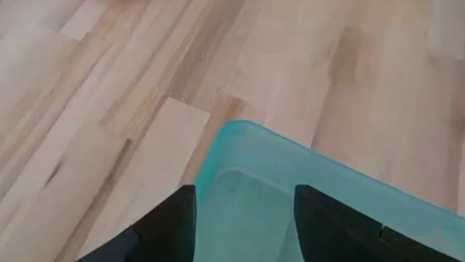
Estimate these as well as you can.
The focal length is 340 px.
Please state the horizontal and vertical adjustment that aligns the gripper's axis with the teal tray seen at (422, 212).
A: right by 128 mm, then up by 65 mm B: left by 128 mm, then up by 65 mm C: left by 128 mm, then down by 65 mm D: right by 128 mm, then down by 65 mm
D: right by 128 mm, then down by 65 mm
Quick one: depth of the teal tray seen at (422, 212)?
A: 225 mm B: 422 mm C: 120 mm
A: 225 mm
